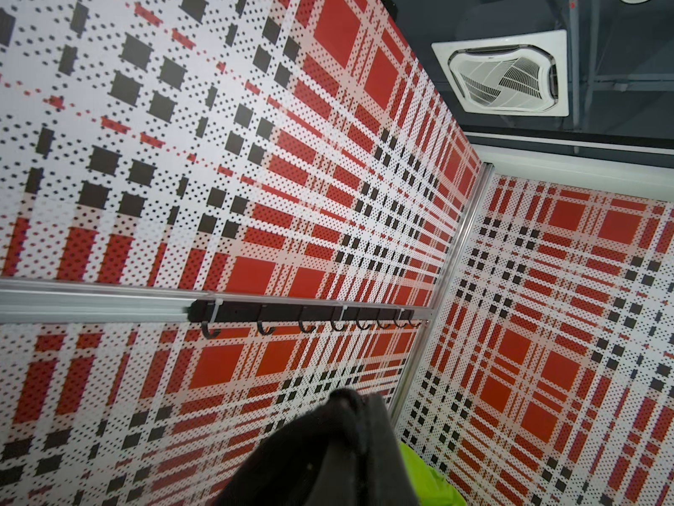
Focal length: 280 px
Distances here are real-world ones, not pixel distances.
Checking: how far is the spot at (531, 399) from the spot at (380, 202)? I get 65.7 centimetres.
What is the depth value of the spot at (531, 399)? The camera is 73.2 centimetres from the spot at (531, 399).
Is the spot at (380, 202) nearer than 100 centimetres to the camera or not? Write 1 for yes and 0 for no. 1
